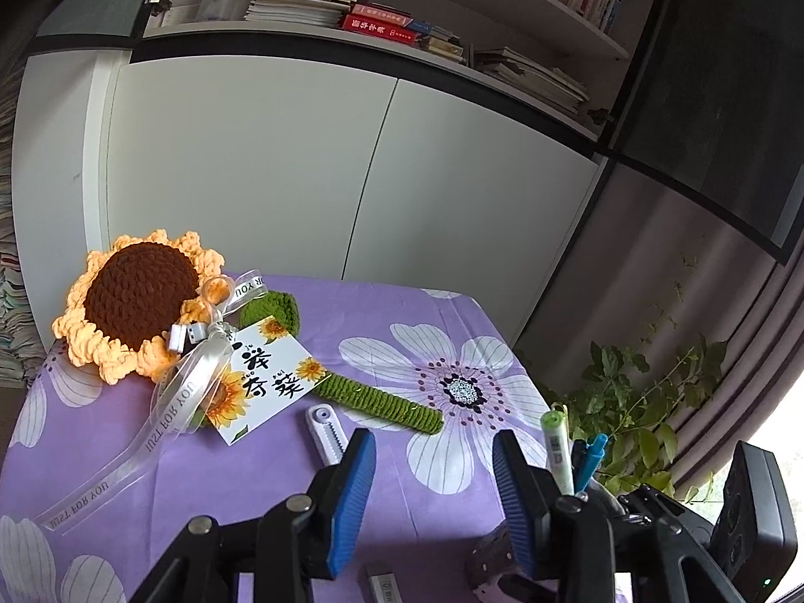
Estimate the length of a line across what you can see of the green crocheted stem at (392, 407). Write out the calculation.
True size ≈ 11.4 cm
Endpoints: (320, 382), (442, 425)
Size in pixels = √((442 − 320)² + (425 − 382)²) = 129 px
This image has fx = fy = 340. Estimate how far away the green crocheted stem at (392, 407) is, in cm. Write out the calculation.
Distance from the camera = focal length × true size ÷ size in pixels = 340 × 11.4 ÷ 129 = 30.0 cm
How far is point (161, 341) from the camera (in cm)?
22.9
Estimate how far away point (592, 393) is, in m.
0.58
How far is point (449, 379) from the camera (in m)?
0.38
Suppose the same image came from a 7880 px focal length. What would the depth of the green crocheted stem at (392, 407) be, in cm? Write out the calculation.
Distance from the camera = focal length × true size ÷ size in pixels = 7880 × 11.4 ÷ 129 = 696.4 cm
